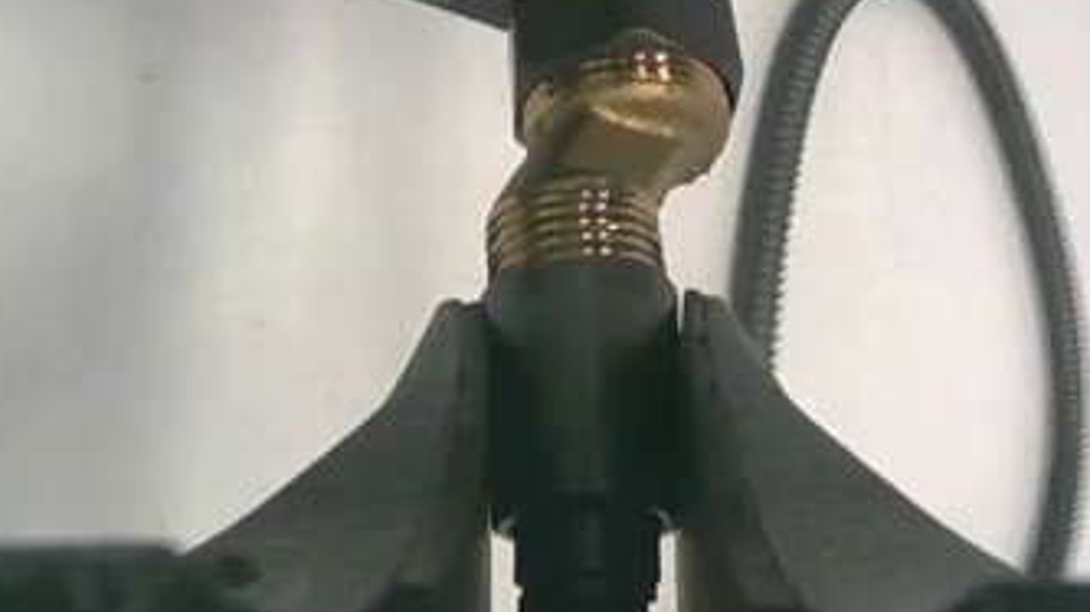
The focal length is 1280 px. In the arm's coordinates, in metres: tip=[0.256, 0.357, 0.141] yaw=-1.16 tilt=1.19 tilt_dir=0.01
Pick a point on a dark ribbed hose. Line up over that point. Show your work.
Dark ribbed hose: pixel (587, 558)
Where the gripper would land: (142, 345)
Gap right in the image ≈ -0.014 m (measured parallel to the ground, though from here the point appears right of the landing spot)
Gap up in the image ≈ -0.023 m
Image right, in the arm's axes = (cos(yaw), sin(yaw)) = (cos(-1.16), sin(-1.16)) = (0.399, -0.917)
Image up, in the arm's axes = (-sin(yaw), cos(yaw)) = (0.917, 0.399)
Move = gap right × image right + gap up × image up = -0.014 × (0.399, -0.917) + (-0.023) × (0.917, 0.399) = (-0.027, 0.004) m
New position = tip + move = (0.256, 0.357) + (-0.027, 0.004) = (0.229, 0.361) m
Length of the move = √((-0.027)² + 0.004²) = 0.027 m
Already lined up (within 0.02 m)? 0.027 ≥ 0.02, so no
